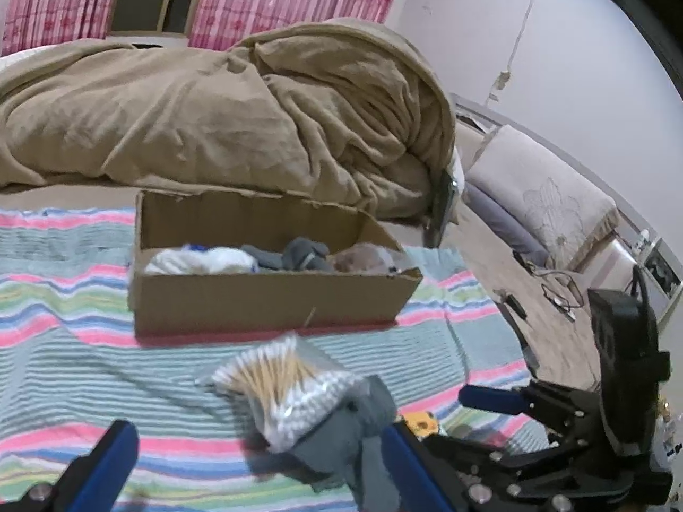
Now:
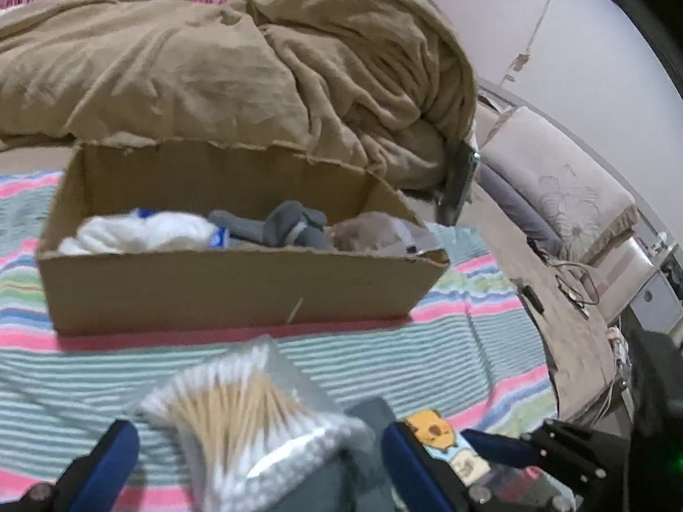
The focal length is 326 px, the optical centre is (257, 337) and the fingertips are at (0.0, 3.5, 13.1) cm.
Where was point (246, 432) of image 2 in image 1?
[288, 385]
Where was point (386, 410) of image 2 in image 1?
[381, 385]
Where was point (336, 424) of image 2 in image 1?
[345, 375]
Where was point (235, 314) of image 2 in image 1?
[267, 319]
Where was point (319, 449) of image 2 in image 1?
[335, 391]
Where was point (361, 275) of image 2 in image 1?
[356, 290]
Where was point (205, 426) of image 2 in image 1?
[260, 386]
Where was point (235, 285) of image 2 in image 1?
[270, 298]
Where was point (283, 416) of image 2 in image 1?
[311, 372]
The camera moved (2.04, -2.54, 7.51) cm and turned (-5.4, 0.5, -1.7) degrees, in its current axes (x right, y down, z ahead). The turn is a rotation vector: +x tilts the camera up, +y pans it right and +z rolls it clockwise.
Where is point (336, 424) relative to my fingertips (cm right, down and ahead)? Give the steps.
Match in image 1: (345, 375)
Lens distortion: small
Corrected for the turn = (345, 375) rotated by (5.4, -0.5, 1.7) degrees = (341, 347)
Parallax in y = 347 - 424 = -77 px
Pixels from centre = 347 - 337 = 10 px
Depth = (focal length * move down - pixels from centre * move ahead) / parallax = (326 * (-2.54) - 10 * 7.51) / (-77) = (-828.04 - 75.1) / (-77) = -903.14 / (-77) = 11.7 cm
Right of the camera ~ 3.0 cm
Down from the camera ~ 3.2 cm
From the fingertips = (right, down, depth) - fingertips = (3.0, 3.2, 11.7) - (0.0, 3.5, 13.1) = (3.0, -0.3, -1.4) cm
Between the fingers? maybe
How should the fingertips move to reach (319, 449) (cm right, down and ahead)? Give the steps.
Match in image 1: (335, 391)
Lens distortion: small
Corrected for the turn = (335, 391) rotated by (5.4, -0.5, 1.7) degrees = (330, 362)
Parallax in y = 362 - 449 = -87 px
Pixels from centre = 362 - 337 = 25 px
Depth = (focal length * move down - pixels from centre * move ahead) / parallax = (326 * (-2.54) - 25 * 7.51) / (-87) = (-828.04 - 187.75) / (-87) = -1015.79 / (-87) = 11.7 cm
Right of the camera ~ 2.4 cm
Down from the camera ~ 4.2 cm
From the fingertips = (right, down, depth) - fingertips = (2.4, 4.2, 11.7) - (0.0, 3.5, 13.1) = (2.4, 0.7, -1.4) cm
Between the fingers? maybe
